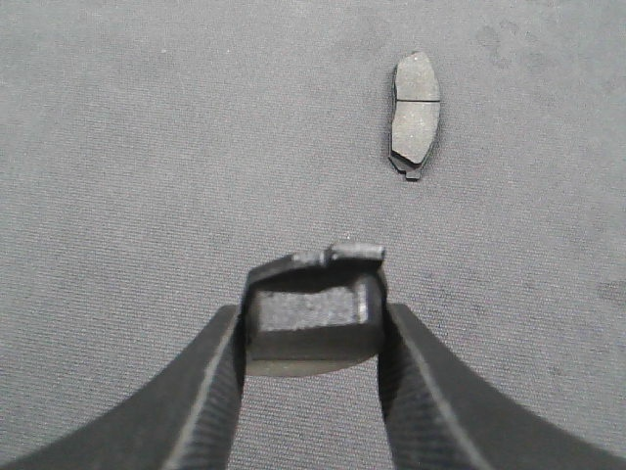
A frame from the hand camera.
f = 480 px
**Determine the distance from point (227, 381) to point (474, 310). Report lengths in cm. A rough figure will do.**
25 cm

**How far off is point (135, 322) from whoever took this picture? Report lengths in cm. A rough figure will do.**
32 cm

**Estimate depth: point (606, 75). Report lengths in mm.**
383 mm

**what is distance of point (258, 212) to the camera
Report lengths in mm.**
348 mm

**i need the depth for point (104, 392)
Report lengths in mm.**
304 mm

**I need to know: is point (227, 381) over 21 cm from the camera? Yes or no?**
no

